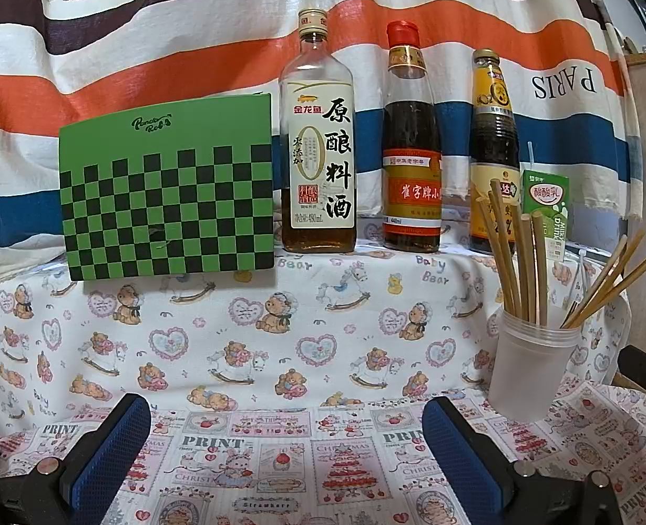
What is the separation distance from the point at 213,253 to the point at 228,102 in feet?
0.371

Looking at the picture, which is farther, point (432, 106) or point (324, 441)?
point (432, 106)

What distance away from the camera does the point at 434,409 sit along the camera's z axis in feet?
0.317

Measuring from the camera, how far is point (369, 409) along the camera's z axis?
0.951 ft

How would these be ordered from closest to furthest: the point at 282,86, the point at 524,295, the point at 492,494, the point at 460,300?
the point at 492,494
the point at 524,295
the point at 282,86
the point at 460,300

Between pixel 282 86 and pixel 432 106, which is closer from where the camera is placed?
pixel 282 86

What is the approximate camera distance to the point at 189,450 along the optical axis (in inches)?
8.49

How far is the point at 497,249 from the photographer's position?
0.245 metres

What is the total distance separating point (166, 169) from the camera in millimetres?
207

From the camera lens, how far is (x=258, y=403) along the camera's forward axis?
11.21 inches

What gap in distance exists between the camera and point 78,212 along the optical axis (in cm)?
19.8

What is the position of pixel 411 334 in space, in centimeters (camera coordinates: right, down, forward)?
(8.6, 6.7, 29.8)

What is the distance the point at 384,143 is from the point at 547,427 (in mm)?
333

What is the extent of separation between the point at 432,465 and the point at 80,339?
33.2 cm

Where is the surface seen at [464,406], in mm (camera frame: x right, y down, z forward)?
(153, 143, 291)

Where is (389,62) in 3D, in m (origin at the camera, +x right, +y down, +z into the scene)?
(0.077, -0.216, 0.295)

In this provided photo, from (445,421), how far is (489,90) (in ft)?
1.158

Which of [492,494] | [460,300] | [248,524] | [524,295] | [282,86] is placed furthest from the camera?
[460,300]

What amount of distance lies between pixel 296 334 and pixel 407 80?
28.0cm

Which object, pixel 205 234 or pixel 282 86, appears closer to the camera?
pixel 205 234

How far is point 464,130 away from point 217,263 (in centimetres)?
30.1

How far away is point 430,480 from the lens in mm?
194

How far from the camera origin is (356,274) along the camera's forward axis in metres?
0.275
